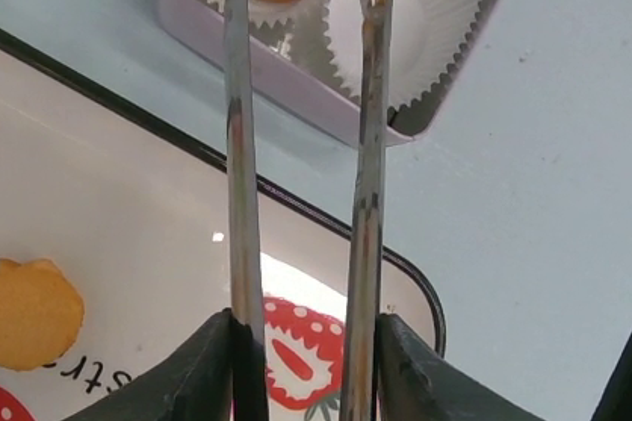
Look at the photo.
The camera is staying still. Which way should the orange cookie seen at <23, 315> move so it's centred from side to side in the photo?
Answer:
right
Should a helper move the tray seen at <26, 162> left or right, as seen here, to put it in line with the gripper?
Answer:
right
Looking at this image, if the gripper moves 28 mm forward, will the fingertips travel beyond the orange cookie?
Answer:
No.
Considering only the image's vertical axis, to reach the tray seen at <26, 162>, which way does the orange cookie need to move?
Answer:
up
